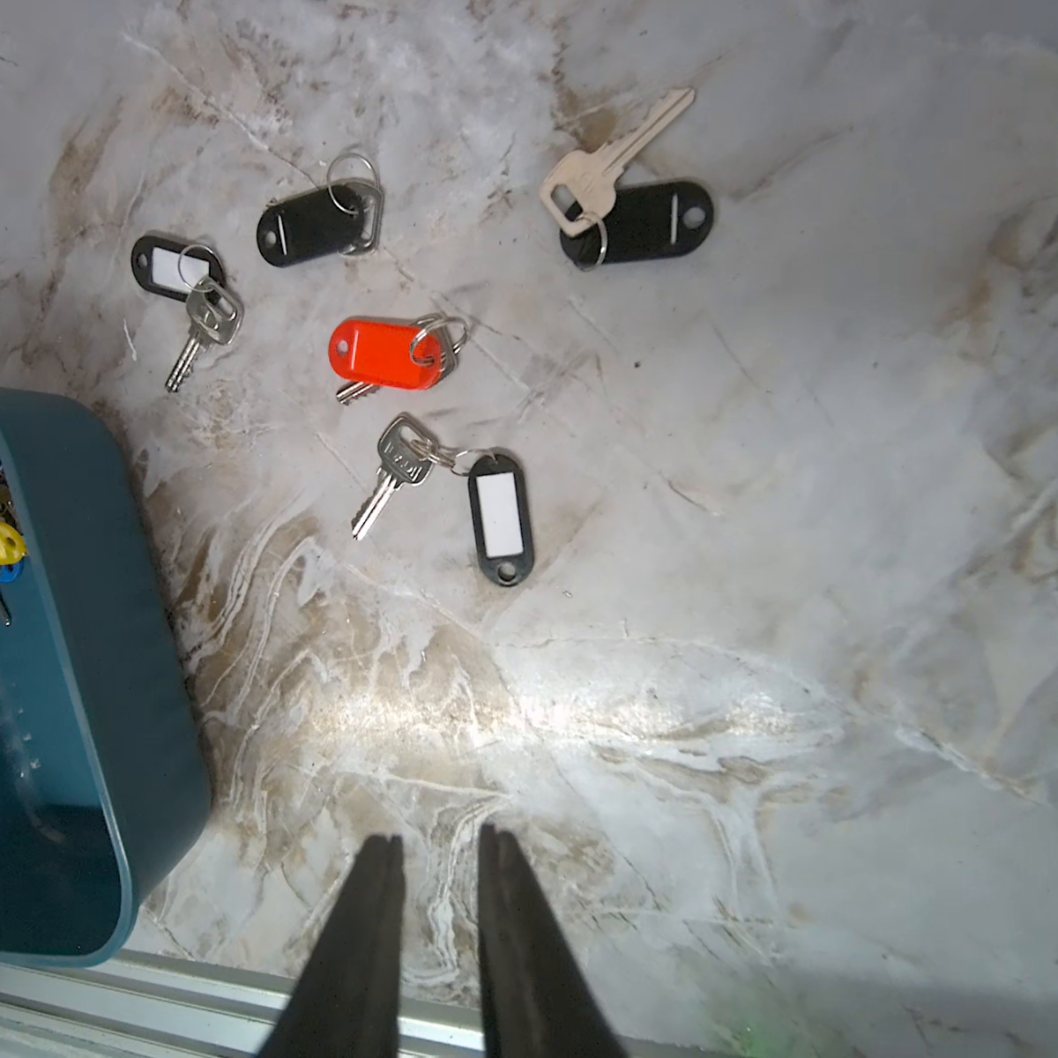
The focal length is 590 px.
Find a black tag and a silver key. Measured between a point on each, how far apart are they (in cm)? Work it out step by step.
Black tag: pixel (497, 479), depth ≈ 22.5 cm
Silver key: pixel (404, 468), depth ≈ 23.9 cm
Offset across the image ≈ 3.7 cm
Depth offset = 23.9 - 22.5 = 1.4 cm
Distance = sqrt(offset across the image^2 + depth offset^2) = sqrt(3.7^2 + 1.4^2) = 4.0 cm
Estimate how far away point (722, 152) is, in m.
0.188
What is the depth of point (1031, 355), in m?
0.171
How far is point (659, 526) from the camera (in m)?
0.212
